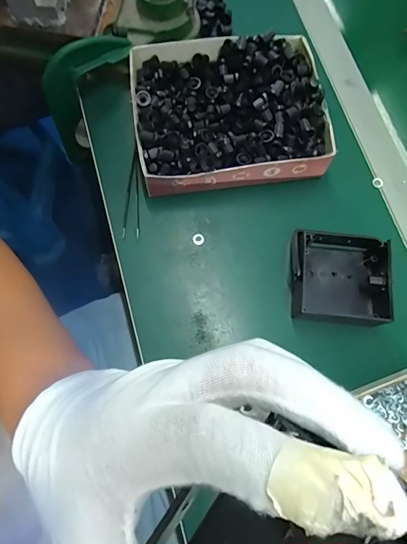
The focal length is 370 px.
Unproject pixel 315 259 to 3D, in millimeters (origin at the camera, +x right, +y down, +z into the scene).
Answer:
(117, -13, 386)

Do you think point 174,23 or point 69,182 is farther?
point 69,182

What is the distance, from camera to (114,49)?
1.320 feet

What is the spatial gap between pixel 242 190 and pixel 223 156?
0.161 ft

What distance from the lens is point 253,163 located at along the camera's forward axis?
1.213 ft

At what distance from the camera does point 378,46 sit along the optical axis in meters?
0.841

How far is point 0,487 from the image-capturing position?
0.255 meters

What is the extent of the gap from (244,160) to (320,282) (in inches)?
5.75

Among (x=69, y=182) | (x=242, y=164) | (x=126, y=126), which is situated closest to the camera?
(x=242, y=164)

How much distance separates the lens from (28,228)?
0.995m

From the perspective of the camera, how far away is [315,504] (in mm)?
87

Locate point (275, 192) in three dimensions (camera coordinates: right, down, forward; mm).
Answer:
(80, -88, 411)

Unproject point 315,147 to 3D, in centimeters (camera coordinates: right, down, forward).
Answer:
(11.7, -13.0, 38.5)

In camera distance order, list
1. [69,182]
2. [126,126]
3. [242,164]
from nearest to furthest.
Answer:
[242,164] → [126,126] → [69,182]

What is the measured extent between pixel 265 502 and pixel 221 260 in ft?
0.997

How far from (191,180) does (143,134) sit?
2.67 inches

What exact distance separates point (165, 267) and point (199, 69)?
0.771 ft

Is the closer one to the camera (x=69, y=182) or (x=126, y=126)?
(x=126, y=126)

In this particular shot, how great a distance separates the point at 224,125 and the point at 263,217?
0.347 ft

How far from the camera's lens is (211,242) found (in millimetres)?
393

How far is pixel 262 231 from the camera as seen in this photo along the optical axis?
0.398m

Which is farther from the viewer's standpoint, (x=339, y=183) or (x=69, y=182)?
(x=69, y=182)

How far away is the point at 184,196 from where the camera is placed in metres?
0.406
